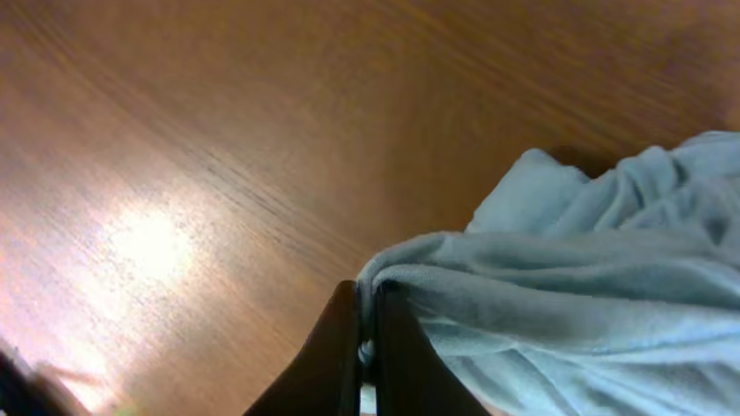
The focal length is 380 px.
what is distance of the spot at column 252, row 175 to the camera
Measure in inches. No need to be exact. I'd say 12 inches.
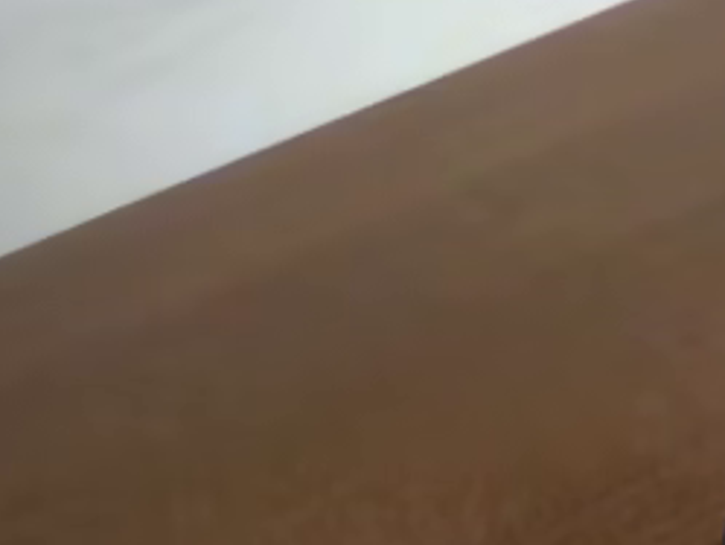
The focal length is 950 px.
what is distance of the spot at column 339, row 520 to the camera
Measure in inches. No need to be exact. I'd say 13 inches.
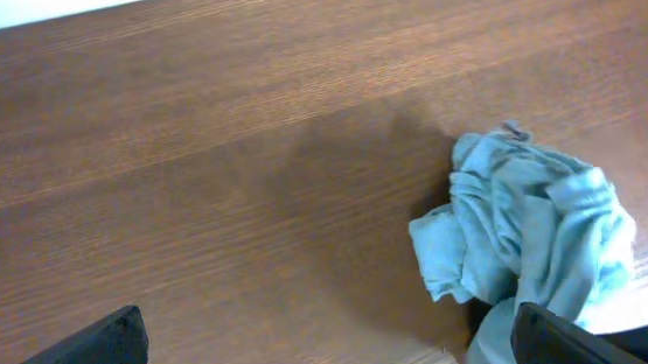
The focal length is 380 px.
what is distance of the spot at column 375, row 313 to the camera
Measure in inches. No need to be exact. I'd say 13 inches.
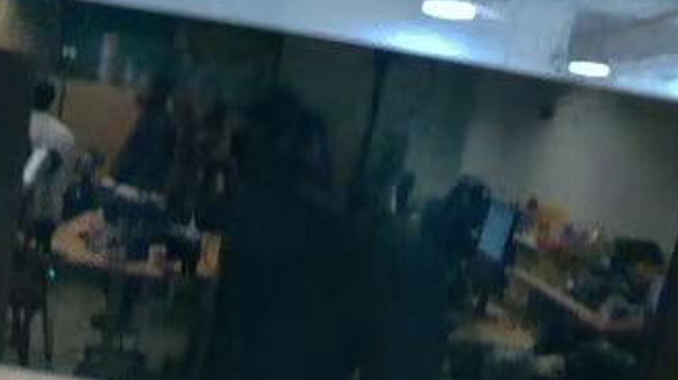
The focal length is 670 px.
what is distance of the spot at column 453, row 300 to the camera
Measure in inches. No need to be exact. I'd say 31 inches.
